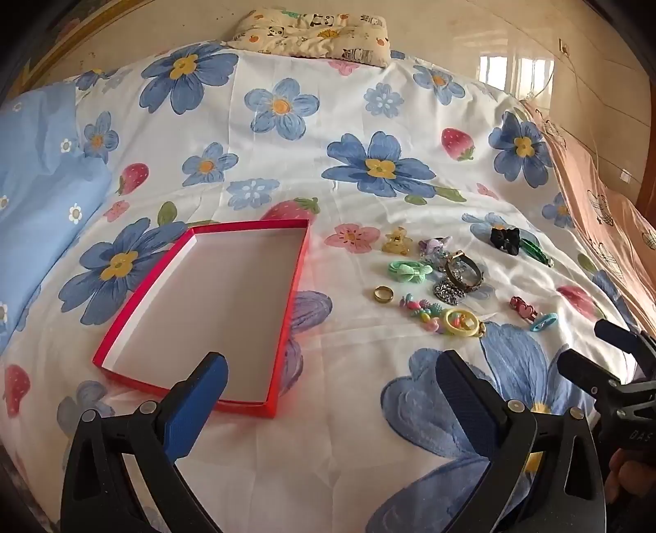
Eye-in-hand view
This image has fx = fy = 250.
Guess how far the point at 337,148 is from the lens. Tell me briefly. 58 cm, roughly.
Say whether the point at 319,446 is located less than 40 cm from the camera that shot this. yes
I'd like to know which is nearer the camera: the point at 258,343 or the point at 167,304. Answer in a sentence. The point at 258,343 is closest.
Give me the depth of the point at 241,390. Tell me briefly. Somewhere near 19 cm.
